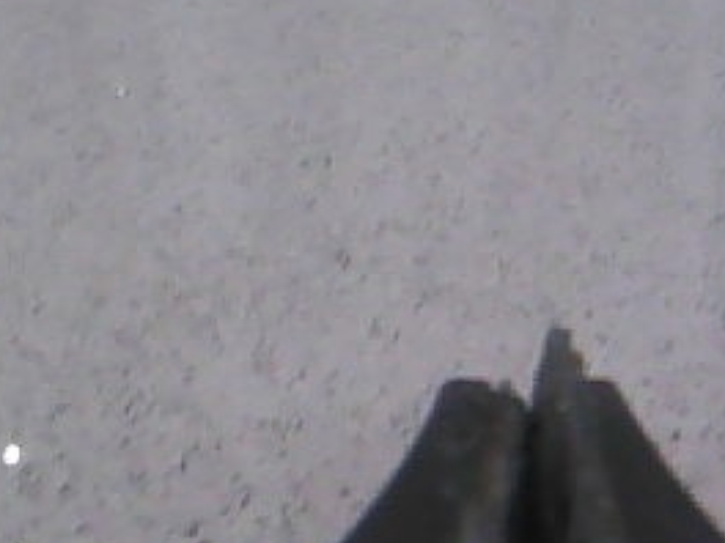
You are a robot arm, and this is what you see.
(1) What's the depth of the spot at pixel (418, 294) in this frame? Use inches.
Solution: It's about 13 inches away.
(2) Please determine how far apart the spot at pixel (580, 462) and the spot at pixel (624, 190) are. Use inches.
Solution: Around 11 inches, point to point.
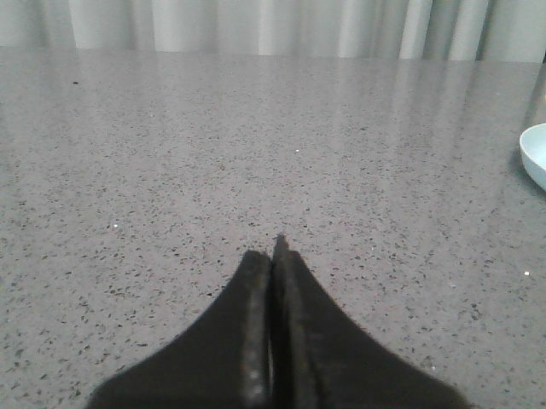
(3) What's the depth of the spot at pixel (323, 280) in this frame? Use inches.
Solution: It's about 8 inches away.
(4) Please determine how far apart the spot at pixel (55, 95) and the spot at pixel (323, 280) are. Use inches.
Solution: Around 16 inches, point to point.
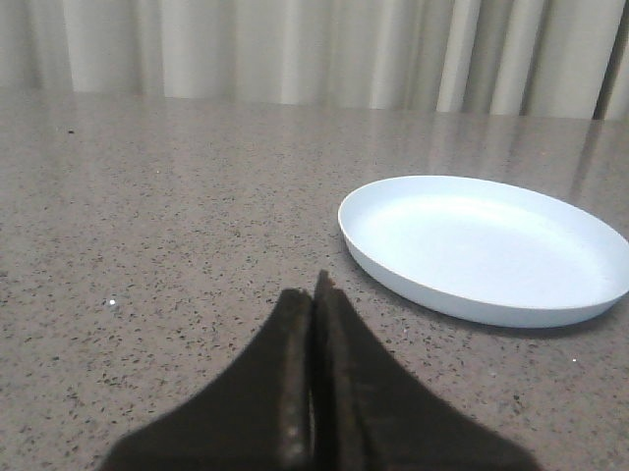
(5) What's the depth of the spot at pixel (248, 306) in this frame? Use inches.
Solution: It's about 10 inches away.
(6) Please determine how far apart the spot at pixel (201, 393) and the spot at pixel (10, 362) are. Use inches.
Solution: Around 7 inches, point to point.
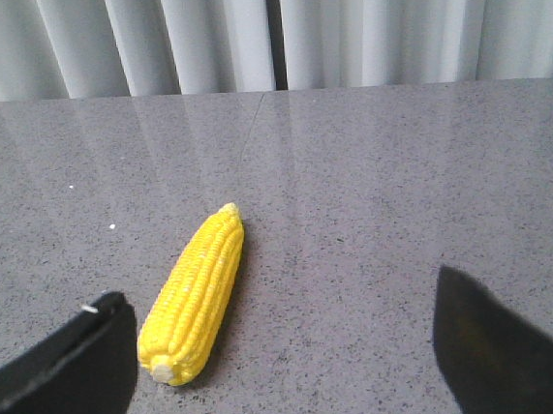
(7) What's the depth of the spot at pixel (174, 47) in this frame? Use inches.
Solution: It's about 29 inches away.
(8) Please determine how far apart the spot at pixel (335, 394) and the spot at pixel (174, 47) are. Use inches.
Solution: Around 24 inches, point to point.
